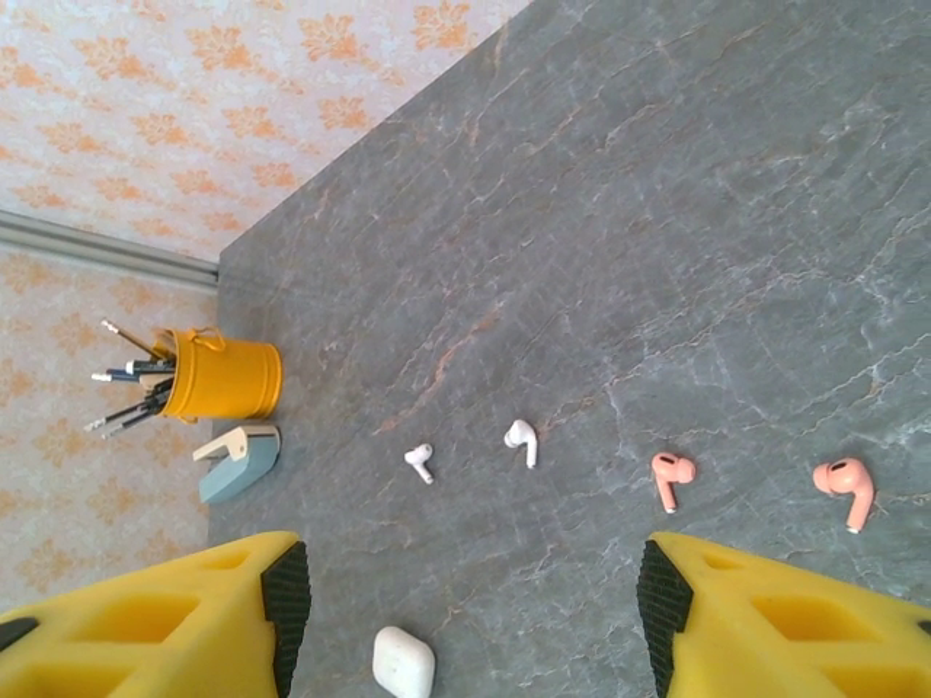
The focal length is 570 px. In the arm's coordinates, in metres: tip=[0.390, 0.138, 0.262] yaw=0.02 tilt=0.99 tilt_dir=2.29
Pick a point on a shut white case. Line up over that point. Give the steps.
Shut white case: pixel (400, 665)
Spot straight below the gripper: (845, 507)
Gap right in the picture ≈ -0.297 m
Gap up in the picture ≈ -0.119 m
Picture right, in the arm's axes = (cos(yaw), sin(yaw)) = (cos(0.02), sin(0.02)) = (1.000, 0.020)
Picture up, in the arm's axes = (-sin(yaw), cos(yaw)) = (-0.020, 1.000)
Move = gap right · picture right + gap up · picture up = -0.297 · (1.000, 0.020) + (-0.119) · (-0.020, 1.000) = (-0.295, -0.125) m
Goal = tip + move = (0.390, 0.138) + (-0.295, -0.125) = (0.095, 0.013) m
Distance to move = √((-0.295)² + (-0.125)²) = 0.320 m
Lined up before moving (within 0.02 m)? 0.320 ≥ 0.02, so no
